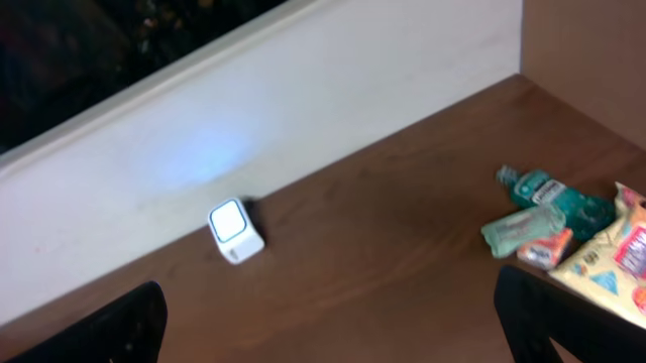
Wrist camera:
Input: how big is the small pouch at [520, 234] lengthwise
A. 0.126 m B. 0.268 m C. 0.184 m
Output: A
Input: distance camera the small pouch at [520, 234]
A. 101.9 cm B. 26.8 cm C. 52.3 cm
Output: C
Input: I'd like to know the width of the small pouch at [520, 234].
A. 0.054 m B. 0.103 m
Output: A
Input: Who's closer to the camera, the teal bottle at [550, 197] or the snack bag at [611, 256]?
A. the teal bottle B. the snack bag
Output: B
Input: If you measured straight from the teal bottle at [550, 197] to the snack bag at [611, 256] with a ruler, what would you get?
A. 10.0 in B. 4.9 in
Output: B
